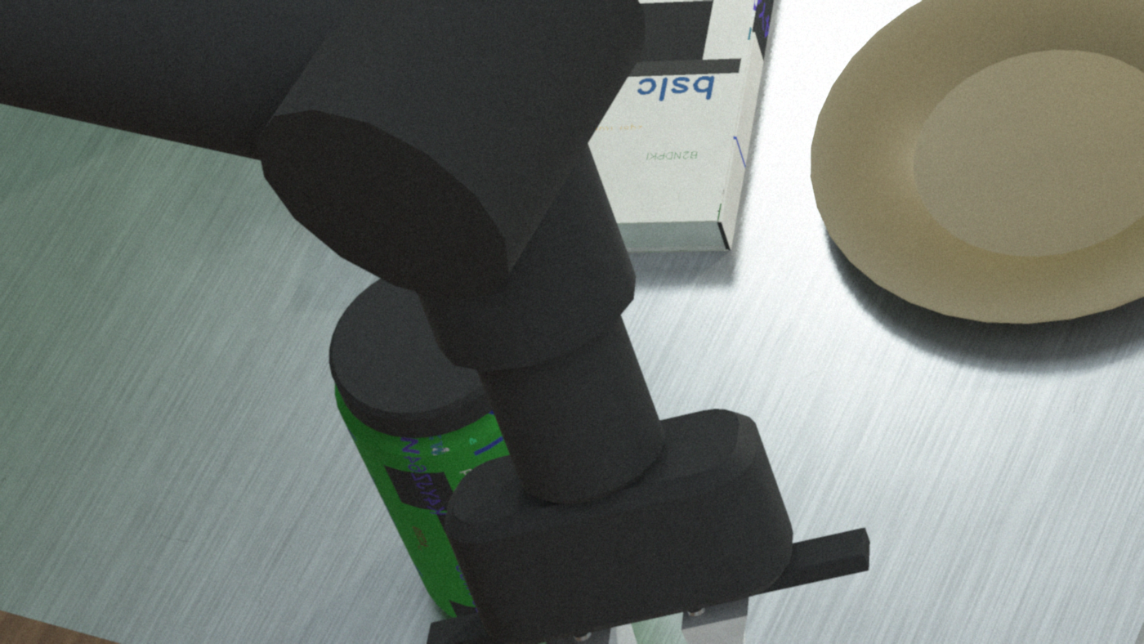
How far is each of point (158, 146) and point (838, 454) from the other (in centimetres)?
37.6

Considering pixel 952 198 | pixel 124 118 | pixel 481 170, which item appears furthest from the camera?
pixel 952 198

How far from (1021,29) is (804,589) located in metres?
0.285

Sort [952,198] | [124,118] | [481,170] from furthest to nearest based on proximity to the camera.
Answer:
[952,198] → [124,118] → [481,170]

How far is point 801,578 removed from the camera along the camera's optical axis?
1.023 meters

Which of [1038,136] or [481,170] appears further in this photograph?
[1038,136]

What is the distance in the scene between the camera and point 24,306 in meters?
1.590

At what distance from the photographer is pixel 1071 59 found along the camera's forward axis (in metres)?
1.527

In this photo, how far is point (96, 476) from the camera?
1.521 meters

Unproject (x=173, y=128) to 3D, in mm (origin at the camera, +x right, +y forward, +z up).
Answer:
(-107, 973, 52)

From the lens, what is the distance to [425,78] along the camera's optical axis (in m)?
0.920

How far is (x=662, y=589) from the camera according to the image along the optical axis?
1.013 m

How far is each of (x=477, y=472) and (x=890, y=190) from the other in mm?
501

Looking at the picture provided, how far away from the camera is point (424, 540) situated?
1377 mm

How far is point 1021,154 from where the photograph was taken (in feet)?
4.926

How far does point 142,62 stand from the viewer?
962 millimetres

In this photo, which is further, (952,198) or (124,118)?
(952,198)

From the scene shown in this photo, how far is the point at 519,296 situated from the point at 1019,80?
0.609 metres

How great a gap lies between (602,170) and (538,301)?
1.876ft

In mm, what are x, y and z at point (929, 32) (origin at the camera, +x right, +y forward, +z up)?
(153, 1544, 124)

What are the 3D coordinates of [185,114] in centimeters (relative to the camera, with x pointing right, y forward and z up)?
(-10.3, 96.6, 5.6)

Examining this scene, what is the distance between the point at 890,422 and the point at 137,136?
0.399 meters
